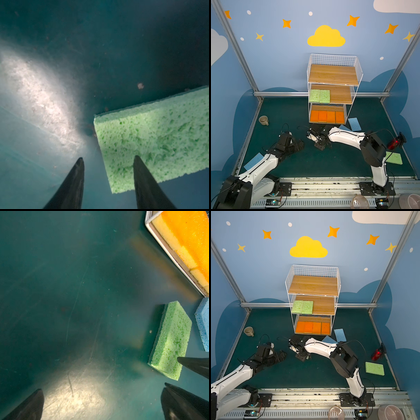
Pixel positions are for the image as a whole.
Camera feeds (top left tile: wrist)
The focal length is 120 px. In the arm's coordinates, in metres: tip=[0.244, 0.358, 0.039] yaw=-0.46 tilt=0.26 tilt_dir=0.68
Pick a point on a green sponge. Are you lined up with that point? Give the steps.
Green sponge: at (173, 134)
Where the gripper would land: (104, 158)
Offset right in the picture ≈ 0.059 m
Offset up in the picture ≈ 0.019 m
Picture right, in the arm's axes = (cos(yaw), sin(yaw)) = (cos(-0.46), sin(-0.46)) = (0.896, -0.444)
Picture up, in the arm's axes = (-sin(yaw), cos(yaw)) = (0.444, 0.896)
Move = offset right × picture right + offset up × picture up = 0.059 × (0.896, -0.444) + 0.019 × (0.444, 0.896) = (0.061, -0.009) m
Target = tip + move = (0.244, 0.358) + (0.061, -0.009) = (0.305, 0.349) m
Distance to move = √(0.061² + (-0.009)²) = 0.062 m
Lined up (within 0.02 m)? 0.062 ≥ 0.02, so no
